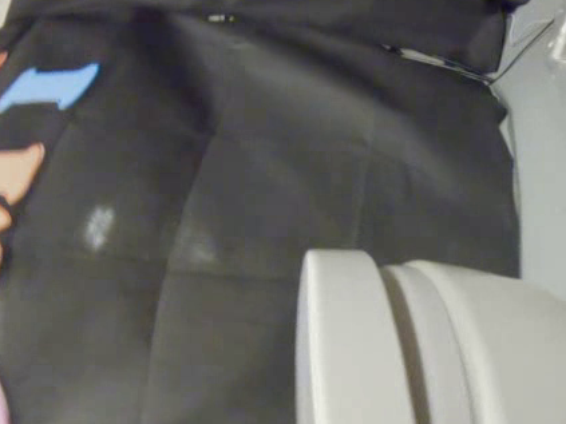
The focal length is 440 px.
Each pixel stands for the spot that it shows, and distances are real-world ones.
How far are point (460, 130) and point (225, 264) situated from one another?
54.6cm

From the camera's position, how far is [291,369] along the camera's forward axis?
2.149ft

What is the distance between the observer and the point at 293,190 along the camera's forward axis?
0.816 metres

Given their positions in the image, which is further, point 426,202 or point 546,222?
point 426,202

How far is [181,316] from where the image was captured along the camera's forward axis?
0.688m

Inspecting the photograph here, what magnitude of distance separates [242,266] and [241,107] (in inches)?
15.30

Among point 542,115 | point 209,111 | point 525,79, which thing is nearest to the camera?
point 542,115

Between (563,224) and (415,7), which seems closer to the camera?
(563,224)

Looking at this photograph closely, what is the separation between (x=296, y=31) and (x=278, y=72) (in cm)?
15.7

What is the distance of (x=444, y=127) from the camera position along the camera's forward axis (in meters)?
0.853

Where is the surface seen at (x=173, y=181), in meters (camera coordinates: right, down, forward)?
(-0.210, -0.075, 0.808)

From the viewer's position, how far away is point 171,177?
0.811 metres

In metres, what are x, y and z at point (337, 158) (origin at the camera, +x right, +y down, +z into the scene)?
(0.100, -0.118, 0.858)

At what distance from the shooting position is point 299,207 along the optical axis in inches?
31.44

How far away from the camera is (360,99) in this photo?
2.915 ft

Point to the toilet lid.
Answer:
(353, 392)

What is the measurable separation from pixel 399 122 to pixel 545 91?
292mm

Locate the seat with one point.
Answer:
(494, 392)

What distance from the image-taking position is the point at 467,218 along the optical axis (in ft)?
2.510
